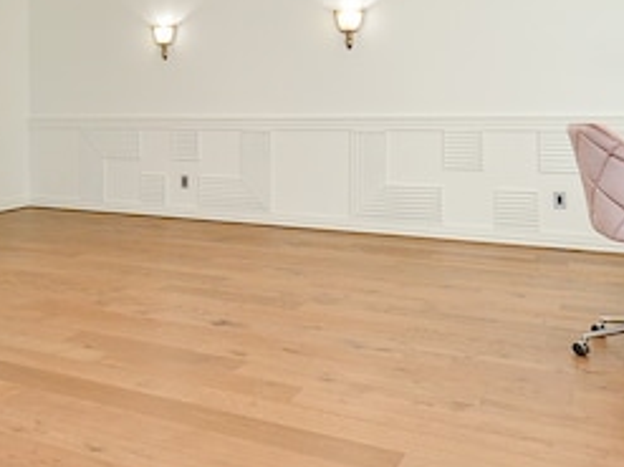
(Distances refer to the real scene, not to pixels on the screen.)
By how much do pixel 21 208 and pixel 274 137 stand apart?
314 centimetres

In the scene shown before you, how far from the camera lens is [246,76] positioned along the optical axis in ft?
21.4

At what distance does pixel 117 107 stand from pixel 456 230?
12.0 ft

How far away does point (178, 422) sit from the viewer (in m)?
2.44

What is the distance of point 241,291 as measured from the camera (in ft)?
13.8

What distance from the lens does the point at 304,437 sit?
2.39 m

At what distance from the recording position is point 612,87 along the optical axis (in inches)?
214

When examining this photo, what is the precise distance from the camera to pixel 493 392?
112 inches

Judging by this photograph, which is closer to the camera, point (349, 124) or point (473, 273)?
point (473, 273)

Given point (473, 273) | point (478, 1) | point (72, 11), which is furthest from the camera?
point (72, 11)

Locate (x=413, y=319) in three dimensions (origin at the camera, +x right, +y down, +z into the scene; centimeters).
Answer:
(48, 42, 376)

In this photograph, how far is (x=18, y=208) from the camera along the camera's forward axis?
742cm

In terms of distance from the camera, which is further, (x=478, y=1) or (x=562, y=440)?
(x=478, y=1)

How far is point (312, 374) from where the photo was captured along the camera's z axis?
9.63 ft

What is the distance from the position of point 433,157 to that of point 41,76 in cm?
443

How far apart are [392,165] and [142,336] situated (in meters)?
3.30

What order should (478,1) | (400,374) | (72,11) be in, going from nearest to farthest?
(400,374) < (478,1) < (72,11)

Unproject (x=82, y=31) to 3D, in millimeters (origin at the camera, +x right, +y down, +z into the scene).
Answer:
(-2525, -2212, 7086)

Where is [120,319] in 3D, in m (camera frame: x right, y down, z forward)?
(-1.01, 0.44, 3.58)

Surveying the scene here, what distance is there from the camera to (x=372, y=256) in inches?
208

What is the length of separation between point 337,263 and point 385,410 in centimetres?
241

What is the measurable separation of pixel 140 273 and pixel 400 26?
3078 millimetres

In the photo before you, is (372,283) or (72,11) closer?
(372,283)
